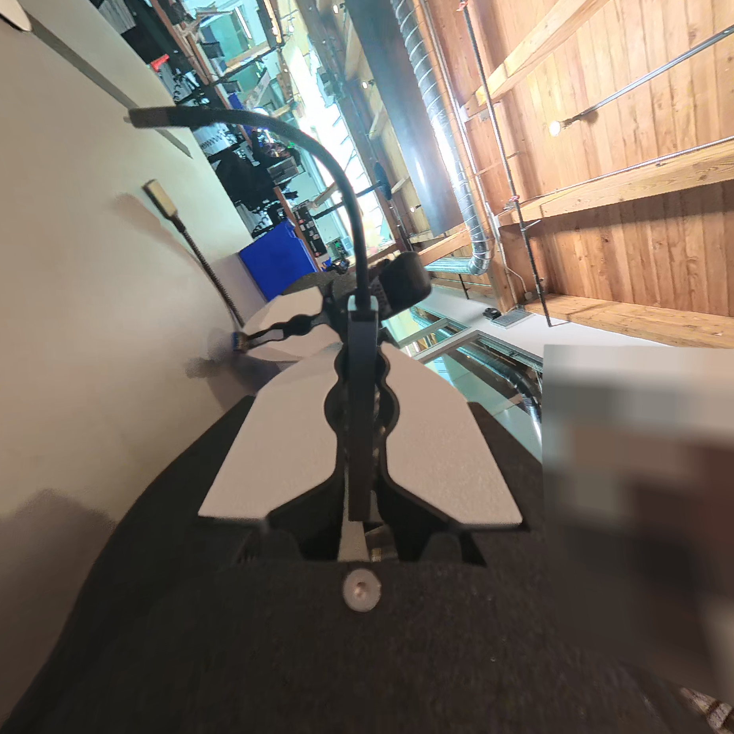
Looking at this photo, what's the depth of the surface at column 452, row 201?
4.27 m

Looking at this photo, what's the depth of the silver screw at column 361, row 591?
0.05 m

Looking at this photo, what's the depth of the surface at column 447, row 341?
4.65 m

